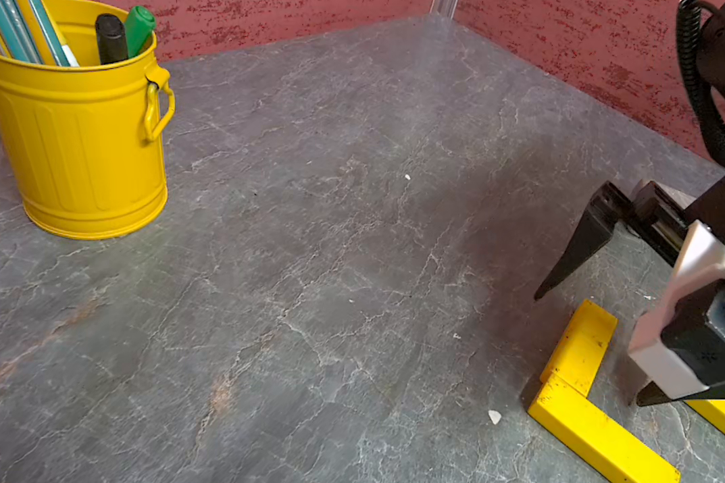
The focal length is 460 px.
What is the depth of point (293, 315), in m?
0.313
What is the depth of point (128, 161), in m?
0.295
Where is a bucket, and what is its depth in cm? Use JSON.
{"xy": [82, 120], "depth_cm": 26.0}
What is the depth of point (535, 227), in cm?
45.6
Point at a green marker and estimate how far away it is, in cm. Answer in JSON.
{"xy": [140, 21], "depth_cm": 27.7}
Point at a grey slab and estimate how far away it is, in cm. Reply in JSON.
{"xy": [257, 363], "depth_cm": 28.3}
